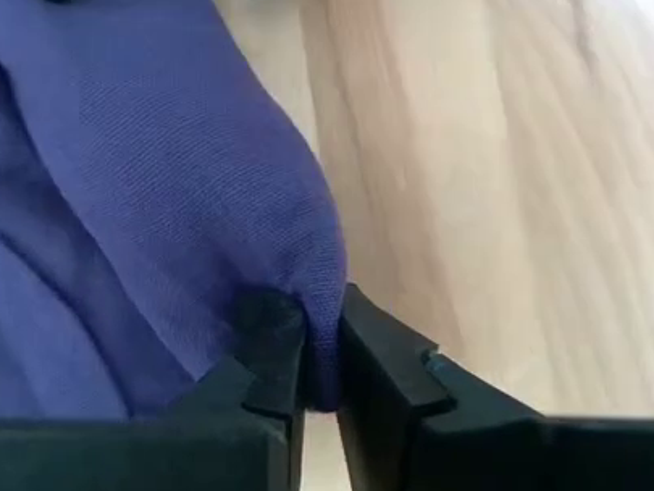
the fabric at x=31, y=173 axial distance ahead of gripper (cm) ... 2
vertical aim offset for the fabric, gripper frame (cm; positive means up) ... +3
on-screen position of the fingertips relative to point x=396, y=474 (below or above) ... above
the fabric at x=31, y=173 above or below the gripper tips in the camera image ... above
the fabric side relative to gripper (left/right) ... left
